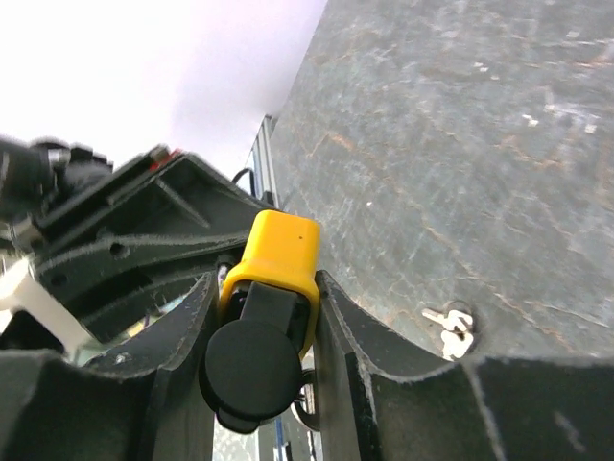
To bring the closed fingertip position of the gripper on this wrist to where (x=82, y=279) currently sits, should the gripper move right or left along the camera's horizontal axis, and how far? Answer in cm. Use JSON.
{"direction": "left", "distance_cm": 9.6}

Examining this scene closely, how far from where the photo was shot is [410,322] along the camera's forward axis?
0.27m

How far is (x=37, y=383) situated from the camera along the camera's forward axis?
0.114 feet

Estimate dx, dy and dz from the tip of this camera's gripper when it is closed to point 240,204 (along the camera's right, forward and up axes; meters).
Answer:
(-0.019, 0.054, 0.030)

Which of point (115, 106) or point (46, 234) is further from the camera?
point (115, 106)

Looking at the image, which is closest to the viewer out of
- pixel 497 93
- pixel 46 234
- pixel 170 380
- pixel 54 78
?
pixel 170 380

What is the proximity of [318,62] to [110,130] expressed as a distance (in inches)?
16.67

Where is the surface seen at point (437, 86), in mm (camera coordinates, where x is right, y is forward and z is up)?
(92, 302, 102)

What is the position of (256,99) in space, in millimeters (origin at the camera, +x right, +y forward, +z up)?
(-93, 751, 239)

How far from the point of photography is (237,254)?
19.6 centimetres

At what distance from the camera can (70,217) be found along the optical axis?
0.678 ft

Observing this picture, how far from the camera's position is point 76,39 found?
63.1 centimetres

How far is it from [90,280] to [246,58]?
594 mm

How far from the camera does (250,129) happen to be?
0.79 m

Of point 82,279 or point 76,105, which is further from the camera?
point 76,105

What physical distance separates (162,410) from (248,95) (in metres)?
0.74

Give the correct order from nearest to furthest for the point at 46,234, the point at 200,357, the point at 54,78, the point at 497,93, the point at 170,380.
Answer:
the point at 170,380 < the point at 200,357 < the point at 46,234 < the point at 497,93 < the point at 54,78

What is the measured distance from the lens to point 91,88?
2.254 ft

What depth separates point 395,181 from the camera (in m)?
0.32

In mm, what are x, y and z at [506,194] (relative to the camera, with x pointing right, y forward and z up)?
(104, 226, 19)

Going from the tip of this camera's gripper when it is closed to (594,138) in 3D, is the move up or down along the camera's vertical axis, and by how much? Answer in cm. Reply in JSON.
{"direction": "up", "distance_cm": 5.7}

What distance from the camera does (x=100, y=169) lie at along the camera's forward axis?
0.28 m

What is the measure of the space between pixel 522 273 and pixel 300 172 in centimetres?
35.4

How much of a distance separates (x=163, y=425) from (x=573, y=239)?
18.7 centimetres

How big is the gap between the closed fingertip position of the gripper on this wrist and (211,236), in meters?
0.05
